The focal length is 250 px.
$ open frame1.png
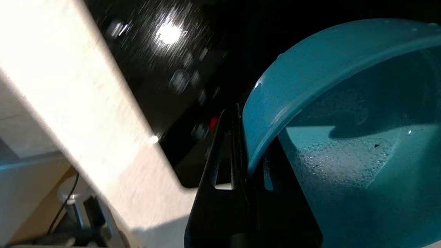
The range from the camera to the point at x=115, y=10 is 17 centimeters.
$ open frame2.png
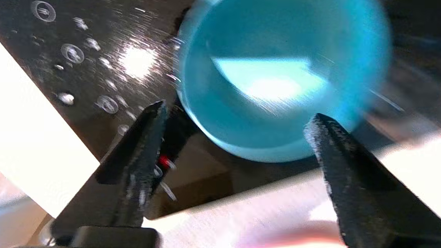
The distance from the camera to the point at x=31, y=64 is 20 centimeters.
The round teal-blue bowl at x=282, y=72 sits 20 centimeters from the camera.
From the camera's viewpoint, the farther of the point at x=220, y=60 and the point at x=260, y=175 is the point at x=260, y=175.
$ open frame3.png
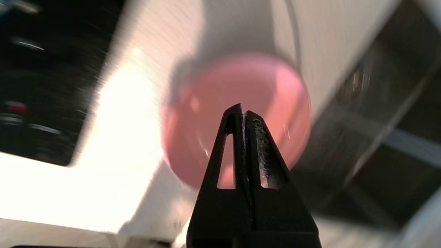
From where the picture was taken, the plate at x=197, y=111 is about 32 centimeters away.
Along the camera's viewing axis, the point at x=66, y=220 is 33 centimeters out.
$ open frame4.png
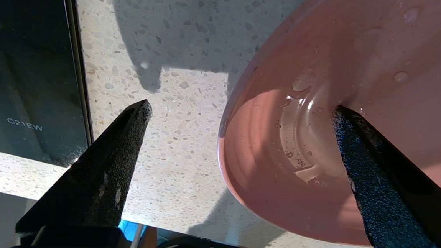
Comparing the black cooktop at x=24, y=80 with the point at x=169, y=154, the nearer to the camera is the black cooktop at x=24, y=80.
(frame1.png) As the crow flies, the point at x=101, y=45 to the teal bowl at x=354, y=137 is 20 centimeters.
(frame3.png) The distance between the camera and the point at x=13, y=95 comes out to 25 centimeters.
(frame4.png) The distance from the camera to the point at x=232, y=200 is 21 centimeters.
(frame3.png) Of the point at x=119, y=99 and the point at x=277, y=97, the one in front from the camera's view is the point at x=119, y=99.
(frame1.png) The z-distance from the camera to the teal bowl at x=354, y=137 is 18 centimeters.
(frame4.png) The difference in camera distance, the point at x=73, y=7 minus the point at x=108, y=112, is -4 centimeters.
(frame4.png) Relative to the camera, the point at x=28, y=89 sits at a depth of 13 centimeters.
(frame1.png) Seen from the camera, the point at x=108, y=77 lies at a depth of 20 centimeters.
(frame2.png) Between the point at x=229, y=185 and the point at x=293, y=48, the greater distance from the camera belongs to the point at x=229, y=185.
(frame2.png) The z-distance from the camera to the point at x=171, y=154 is 25 centimeters.
